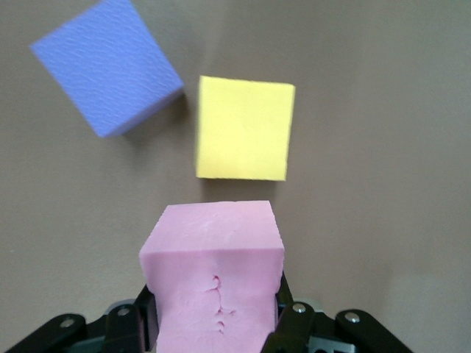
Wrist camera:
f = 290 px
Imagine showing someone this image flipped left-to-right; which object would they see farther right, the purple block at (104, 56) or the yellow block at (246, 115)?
The purple block.
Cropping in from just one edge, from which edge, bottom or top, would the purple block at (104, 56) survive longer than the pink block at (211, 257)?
Bottom.
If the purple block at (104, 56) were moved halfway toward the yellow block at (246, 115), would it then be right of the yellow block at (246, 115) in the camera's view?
No.
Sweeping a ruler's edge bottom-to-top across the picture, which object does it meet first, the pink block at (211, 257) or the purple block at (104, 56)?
The pink block.
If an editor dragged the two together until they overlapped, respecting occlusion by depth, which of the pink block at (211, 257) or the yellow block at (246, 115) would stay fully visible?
The pink block.
